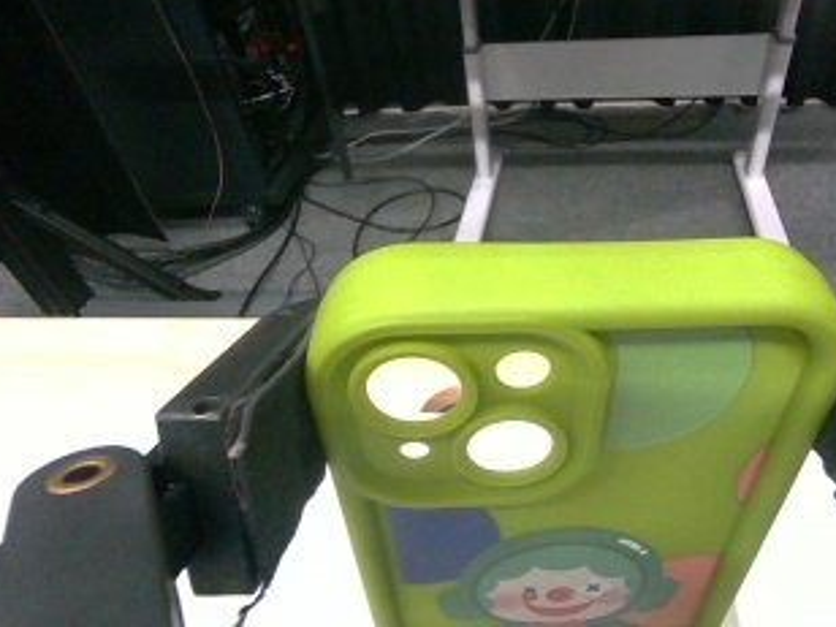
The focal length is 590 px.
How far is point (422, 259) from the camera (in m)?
0.08
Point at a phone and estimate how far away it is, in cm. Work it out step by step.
Location: (576, 392)
Endpoints: (321, 432), (815, 432)
Apparent size = 815 − 321 = 494 px
Real size ≈ 6.9 cm
Distance = focal length × real size / apparent size = 590 × 6.9 / 494 = 8.2 cm
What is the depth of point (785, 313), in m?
0.07
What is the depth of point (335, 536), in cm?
28.5
